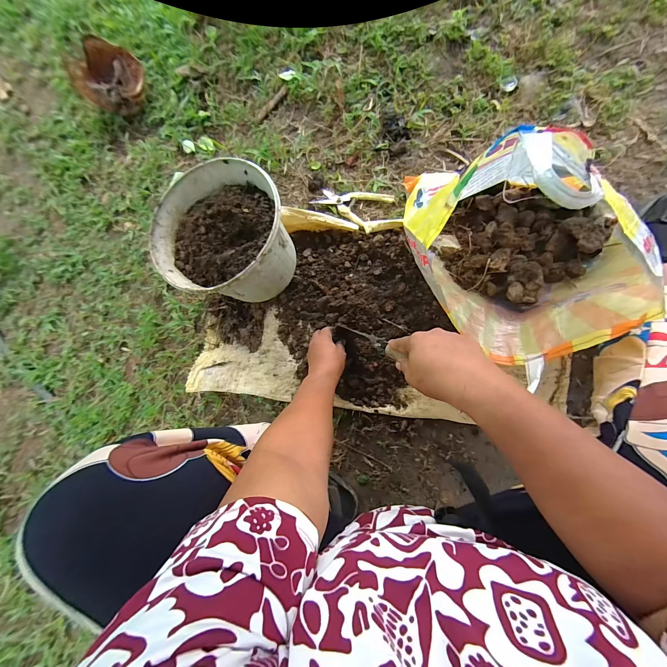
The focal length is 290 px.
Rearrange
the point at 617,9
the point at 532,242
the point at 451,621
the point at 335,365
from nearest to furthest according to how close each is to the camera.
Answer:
1. the point at 451,621
2. the point at 335,365
3. the point at 532,242
4. the point at 617,9

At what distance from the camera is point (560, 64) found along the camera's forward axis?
2.073 feet

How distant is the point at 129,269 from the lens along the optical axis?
0.705 m

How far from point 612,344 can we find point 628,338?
36 mm

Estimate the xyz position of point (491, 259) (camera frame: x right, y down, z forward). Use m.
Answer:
(0.284, -0.133, 0.531)

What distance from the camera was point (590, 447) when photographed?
0.225m

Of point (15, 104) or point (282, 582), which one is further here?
point (15, 104)

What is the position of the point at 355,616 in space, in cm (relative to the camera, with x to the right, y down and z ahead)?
(1.2, 15.5, 16.1)

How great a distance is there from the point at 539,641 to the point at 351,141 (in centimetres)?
80.9

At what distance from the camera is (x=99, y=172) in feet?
2.490

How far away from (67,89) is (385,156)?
0.867m

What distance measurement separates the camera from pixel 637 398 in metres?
0.325

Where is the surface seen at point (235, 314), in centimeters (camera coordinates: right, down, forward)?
(-21.0, -4.1, 63.4)

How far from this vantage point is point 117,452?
0.267 metres

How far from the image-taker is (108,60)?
0.712m

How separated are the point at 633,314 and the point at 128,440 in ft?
2.019

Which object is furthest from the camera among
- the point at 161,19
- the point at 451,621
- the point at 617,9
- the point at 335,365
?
the point at 161,19

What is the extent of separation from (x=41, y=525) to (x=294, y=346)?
445 mm

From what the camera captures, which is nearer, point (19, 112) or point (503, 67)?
point (503, 67)

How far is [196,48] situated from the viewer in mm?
756

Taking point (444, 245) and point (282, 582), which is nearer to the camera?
point (282, 582)

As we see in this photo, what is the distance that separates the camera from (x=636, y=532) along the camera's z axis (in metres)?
0.198

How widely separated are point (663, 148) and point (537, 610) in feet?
2.811
